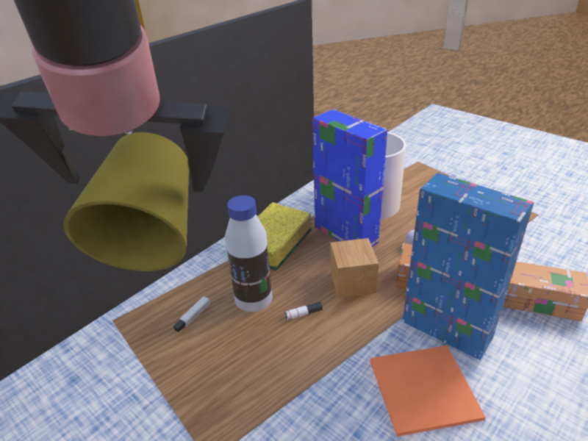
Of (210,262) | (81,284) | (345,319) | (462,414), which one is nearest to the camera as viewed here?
(462,414)

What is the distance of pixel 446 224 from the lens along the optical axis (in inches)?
17.59

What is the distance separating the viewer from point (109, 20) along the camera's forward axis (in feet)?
0.786

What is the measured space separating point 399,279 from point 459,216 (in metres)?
0.175

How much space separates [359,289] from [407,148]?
0.403 metres

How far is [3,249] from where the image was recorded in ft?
2.690

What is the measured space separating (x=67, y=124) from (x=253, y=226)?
0.256 m

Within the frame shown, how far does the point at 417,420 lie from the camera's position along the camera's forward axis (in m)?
0.450

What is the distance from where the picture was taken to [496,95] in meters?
2.633

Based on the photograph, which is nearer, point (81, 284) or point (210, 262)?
point (210, 262)

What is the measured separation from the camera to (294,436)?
1.469 ft

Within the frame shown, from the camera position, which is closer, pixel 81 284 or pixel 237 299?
pixel 237 299

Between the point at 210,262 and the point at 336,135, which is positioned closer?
the point at 336,135

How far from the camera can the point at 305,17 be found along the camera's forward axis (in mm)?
1168

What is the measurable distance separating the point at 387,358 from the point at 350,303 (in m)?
0.090

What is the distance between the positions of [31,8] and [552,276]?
55.3 centimetres

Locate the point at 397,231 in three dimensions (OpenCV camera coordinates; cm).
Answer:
(14.9, 1.6, 69.0)

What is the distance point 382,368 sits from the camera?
49.8 cm

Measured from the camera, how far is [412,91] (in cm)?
273.7

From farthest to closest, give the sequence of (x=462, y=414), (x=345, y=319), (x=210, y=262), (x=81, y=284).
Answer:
(x=81, y=284), (x=210, y=262), (x=345, y=319), (x=462, y=414)

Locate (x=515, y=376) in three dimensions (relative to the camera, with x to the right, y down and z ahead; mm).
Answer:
(227, 160, 489)

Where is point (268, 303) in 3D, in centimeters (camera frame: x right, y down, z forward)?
(-3.1, 10.2, 58.3)

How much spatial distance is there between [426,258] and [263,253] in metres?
0.176
